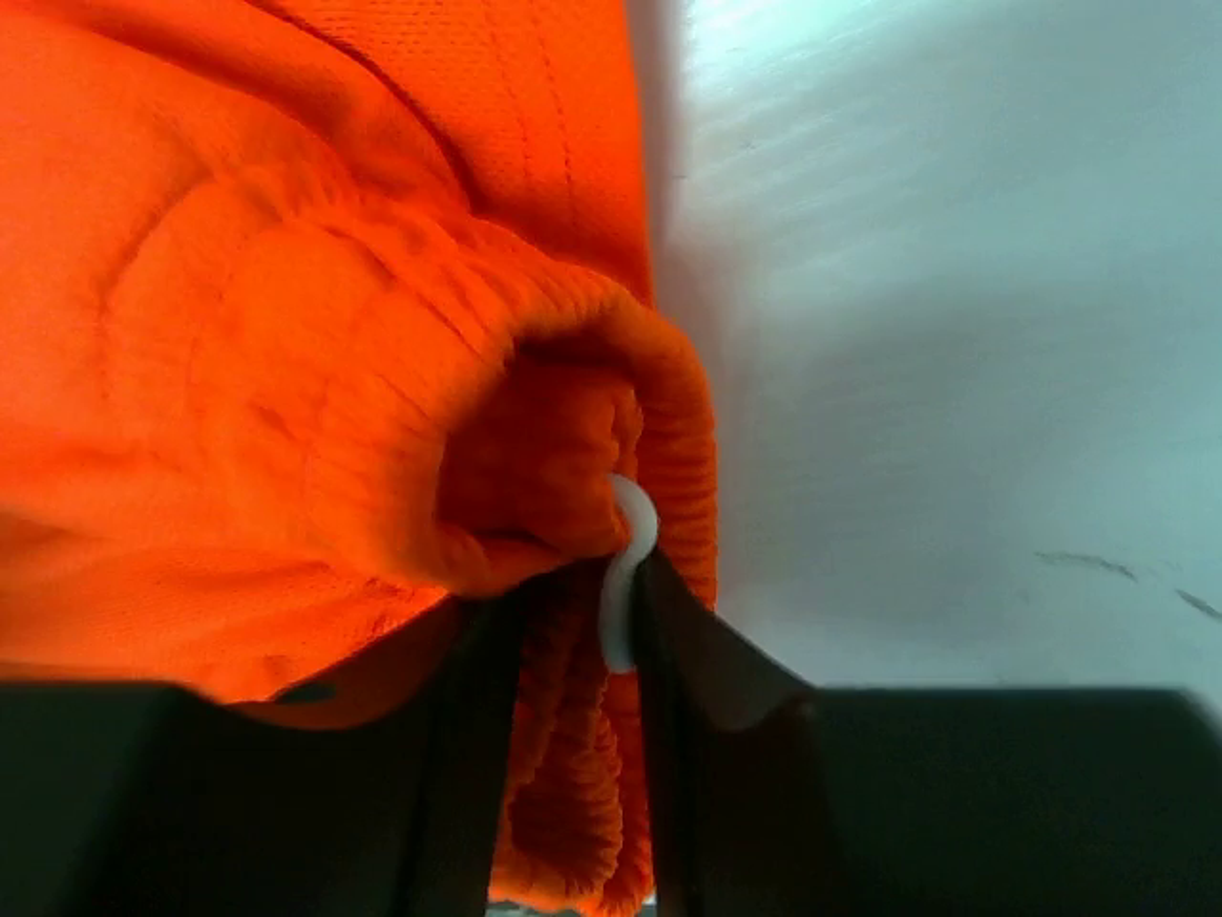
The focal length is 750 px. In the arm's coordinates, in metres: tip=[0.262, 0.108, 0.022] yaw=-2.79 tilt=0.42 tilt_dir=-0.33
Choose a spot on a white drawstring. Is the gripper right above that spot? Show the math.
White drawstring: at (629, 558)
Going straight down, the gripper lands at: (579, 553)
Offset right in the picture ~ 0.015 m
Offset up in the picture ~ 0.014 m
Picture right, in the arm's axes = (cos(yaw), sin(yaw)) = (cos(-2.79), sin(-2.79)) = (-0.939, -0.344)
Picture up, in the arm's axes = (-sin(yaw), cos(yaw)) = (0.344, -0.939)
Move = offset right * picture right + offset up * picture up = 0.015 * (-0.939, -0.344) + 0.014 * (0.344, -0.939) = (-0.009, -0.018) m
Goal = tip + move = (0.262, 0.108) + (-0.009, -0.018) = (0.253, 0.090) m
Length of the move = sqrt((-0.009)**2 + (-0.018)**2) = 0.02012 m
Lined up (within 0.02 m)? 0.02012 >= 0.02, so no
